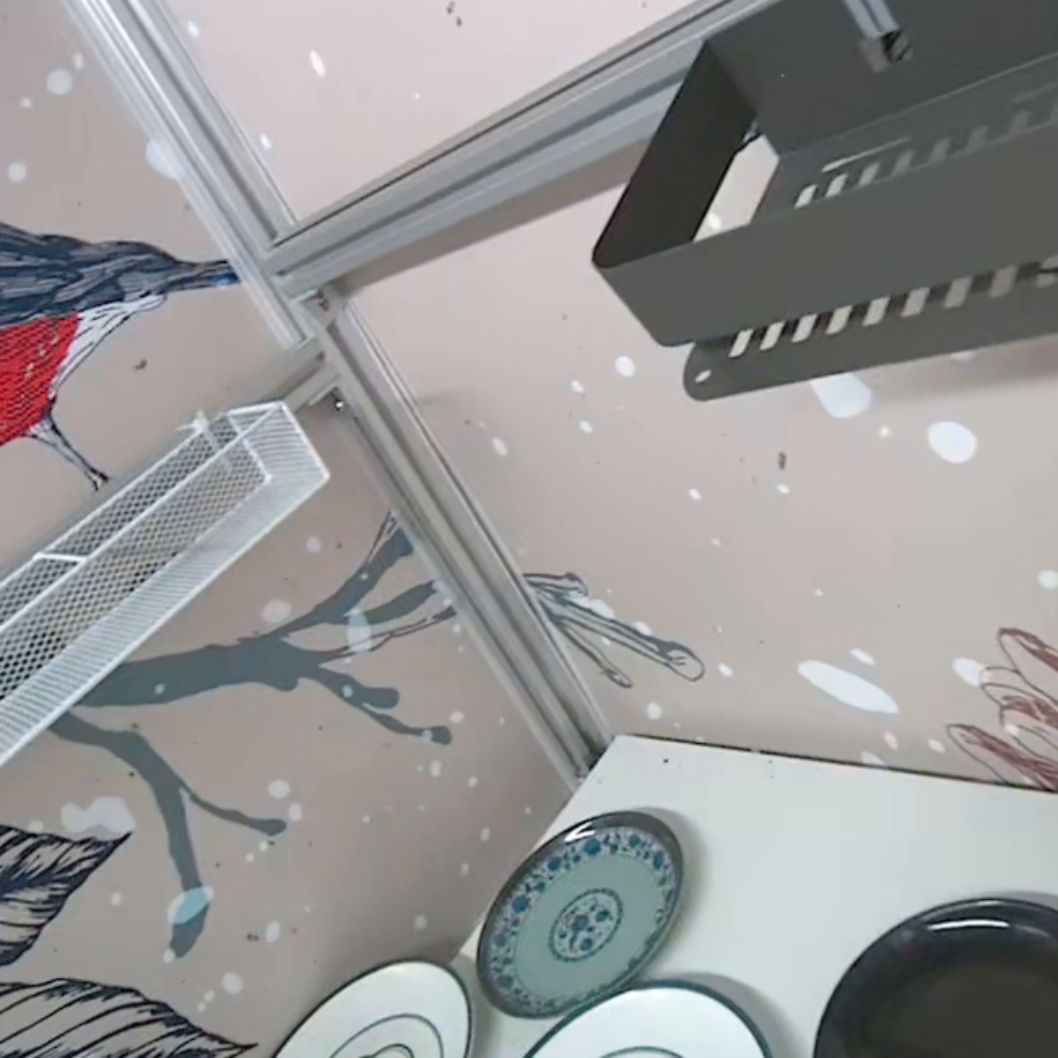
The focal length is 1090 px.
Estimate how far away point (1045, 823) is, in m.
0.589
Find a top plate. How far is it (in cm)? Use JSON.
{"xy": [584, 909], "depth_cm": 71.8}
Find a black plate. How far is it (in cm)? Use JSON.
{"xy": [985, 1031], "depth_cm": 50.8}
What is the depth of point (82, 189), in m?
0.675
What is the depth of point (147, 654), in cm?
69.6
